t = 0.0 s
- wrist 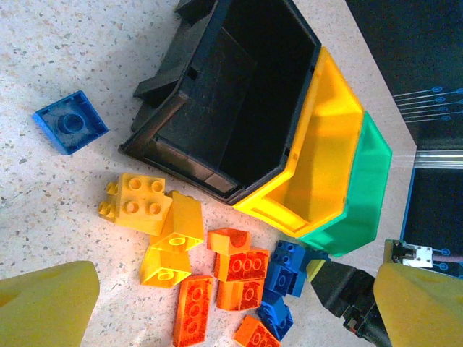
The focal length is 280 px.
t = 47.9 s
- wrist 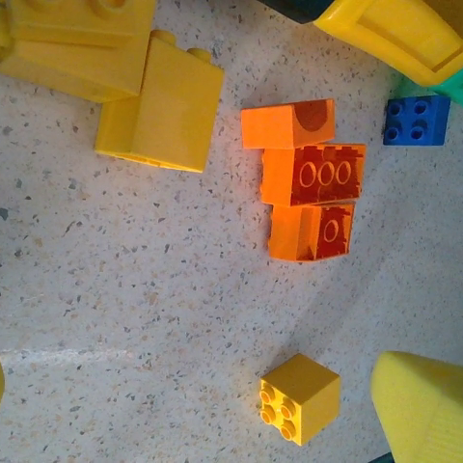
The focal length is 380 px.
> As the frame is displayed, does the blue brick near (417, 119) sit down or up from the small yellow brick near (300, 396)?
Up.
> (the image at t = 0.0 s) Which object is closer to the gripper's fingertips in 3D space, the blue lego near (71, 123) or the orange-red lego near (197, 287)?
The blue lego.
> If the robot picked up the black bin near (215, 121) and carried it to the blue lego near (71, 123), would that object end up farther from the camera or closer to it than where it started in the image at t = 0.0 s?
Closer.
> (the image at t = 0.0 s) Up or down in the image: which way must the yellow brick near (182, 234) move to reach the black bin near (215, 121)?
Up.
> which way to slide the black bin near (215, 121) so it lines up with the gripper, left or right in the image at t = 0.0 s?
Right.
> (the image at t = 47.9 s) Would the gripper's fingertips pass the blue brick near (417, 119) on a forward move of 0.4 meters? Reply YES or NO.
YES.
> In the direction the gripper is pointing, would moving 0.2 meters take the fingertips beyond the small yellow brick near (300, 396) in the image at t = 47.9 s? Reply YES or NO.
YES.
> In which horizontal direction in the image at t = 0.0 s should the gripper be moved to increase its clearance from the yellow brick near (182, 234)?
Right.
